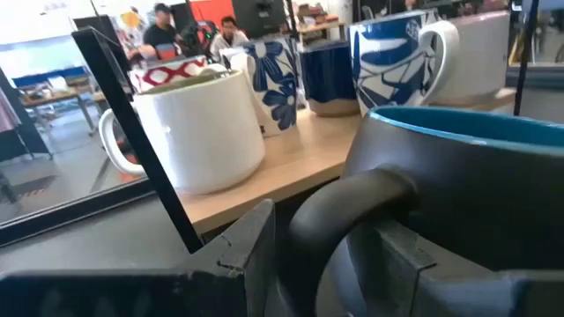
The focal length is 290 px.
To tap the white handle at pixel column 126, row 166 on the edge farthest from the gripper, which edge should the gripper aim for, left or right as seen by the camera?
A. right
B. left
B
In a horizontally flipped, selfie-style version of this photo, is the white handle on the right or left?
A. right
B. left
A
